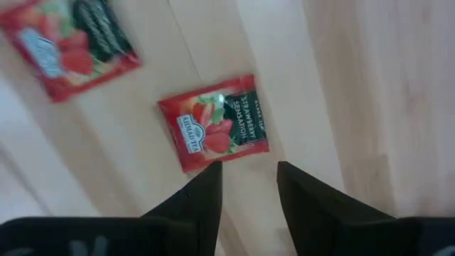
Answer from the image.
1. What forward distance along the gripper's axis separates the fingertips from the red strawberry sachet at pixel x=214, y=114 (centimeters)? A rough figure will do. Number only.
8
2. Relative to my gripper, is the red strawberry sachet at pixel x=214, y=114 on the left or the right?
left
